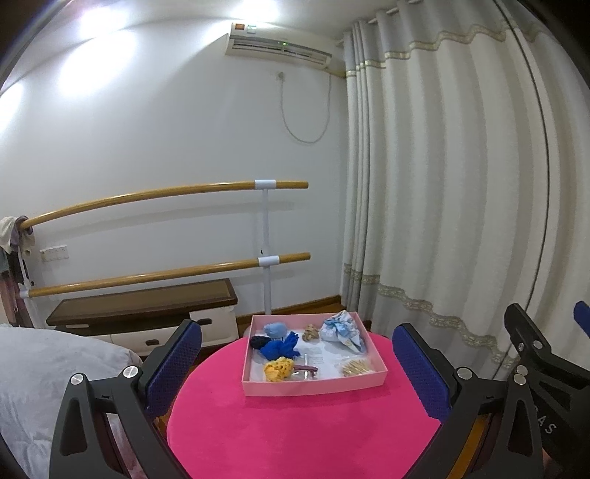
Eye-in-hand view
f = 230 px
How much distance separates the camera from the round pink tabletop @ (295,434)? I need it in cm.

33.6

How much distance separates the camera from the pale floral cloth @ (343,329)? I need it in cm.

55.7

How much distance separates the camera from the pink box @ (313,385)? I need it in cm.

41.4

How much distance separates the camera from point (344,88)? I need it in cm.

157.1

